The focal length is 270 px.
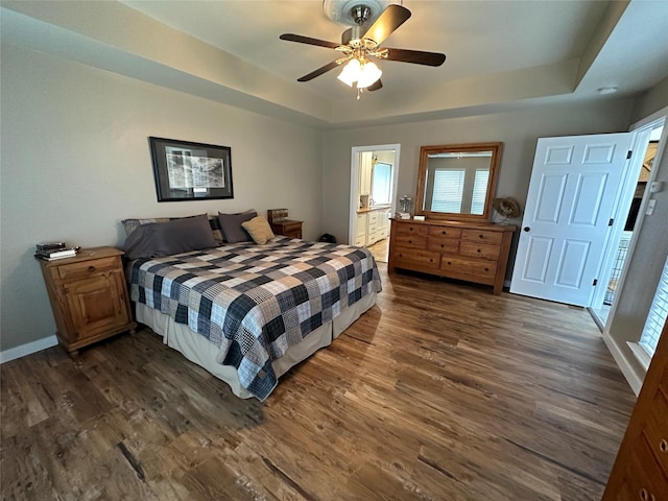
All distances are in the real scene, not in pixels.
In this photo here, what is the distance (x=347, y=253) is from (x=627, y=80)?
2.96 metres

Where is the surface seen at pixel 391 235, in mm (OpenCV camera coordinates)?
(921, -241, 4238)

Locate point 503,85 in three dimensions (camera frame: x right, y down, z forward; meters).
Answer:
(1.93, -1.88, 3.03)

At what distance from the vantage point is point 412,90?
11.7 ft

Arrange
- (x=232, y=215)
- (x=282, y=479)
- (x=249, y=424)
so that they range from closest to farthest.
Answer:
(x=282, y=479), (x=249, y=424), (x=232, y=215)

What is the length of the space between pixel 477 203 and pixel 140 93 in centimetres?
426

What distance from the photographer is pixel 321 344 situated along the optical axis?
231 cm

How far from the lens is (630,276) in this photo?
2287mm

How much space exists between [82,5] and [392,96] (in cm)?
323

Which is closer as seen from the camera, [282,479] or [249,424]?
[282,479]

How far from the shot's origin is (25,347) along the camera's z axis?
7.18 ft

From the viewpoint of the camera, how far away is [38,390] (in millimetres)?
1820

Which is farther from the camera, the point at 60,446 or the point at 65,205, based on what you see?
the point at 65,205

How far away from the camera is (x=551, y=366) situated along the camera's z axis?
2146 millimetres

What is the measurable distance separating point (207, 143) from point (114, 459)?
3060 mm

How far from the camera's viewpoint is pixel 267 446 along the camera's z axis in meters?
1.47

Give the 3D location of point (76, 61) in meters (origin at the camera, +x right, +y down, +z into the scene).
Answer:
(-2.15, -1.59, 2.23)

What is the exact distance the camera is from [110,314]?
2.34m

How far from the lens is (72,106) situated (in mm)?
2260

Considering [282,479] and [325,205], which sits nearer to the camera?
[282,479]

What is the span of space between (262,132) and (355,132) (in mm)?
1682

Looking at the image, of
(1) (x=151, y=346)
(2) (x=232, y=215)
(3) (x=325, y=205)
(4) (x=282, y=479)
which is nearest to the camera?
(4) (x=282, y=479)

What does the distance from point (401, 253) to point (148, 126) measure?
3.55 meters
